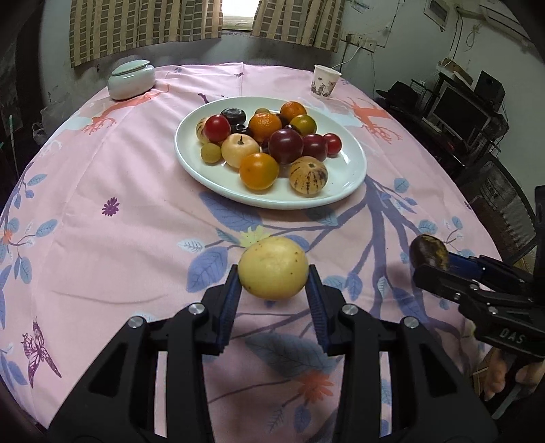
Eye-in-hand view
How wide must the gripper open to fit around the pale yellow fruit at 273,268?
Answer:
3.7 centimeters
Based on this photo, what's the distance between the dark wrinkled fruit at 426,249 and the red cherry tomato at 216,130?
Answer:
23.5 centimeters
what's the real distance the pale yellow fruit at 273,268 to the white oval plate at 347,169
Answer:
21.5 centimeters
